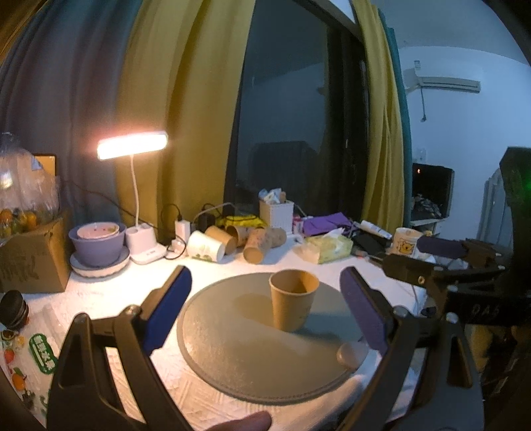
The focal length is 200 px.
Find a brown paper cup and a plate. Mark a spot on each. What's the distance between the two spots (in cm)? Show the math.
Brown paper cup: at (214, 232), depth: about 55.5 cm
Plate: at (95, 271), depth: about 31.5 cm
Offset in the image plane: about 24.1 cm
Depth offset = 55.5 - 31.5 = 24.0 cm
Distance = sqrt(offset in the image plane^2 + depth offset^2) = sqrt(24.1^2 + 24.0^2) = 34.0 cm
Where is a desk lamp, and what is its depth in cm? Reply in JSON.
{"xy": [141, 240], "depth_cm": 46.3}
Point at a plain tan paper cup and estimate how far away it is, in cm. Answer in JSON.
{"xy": [294, 287], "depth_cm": 31.5}
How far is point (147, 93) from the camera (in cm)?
38.2
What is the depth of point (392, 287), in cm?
37.5
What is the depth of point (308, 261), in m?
0.525
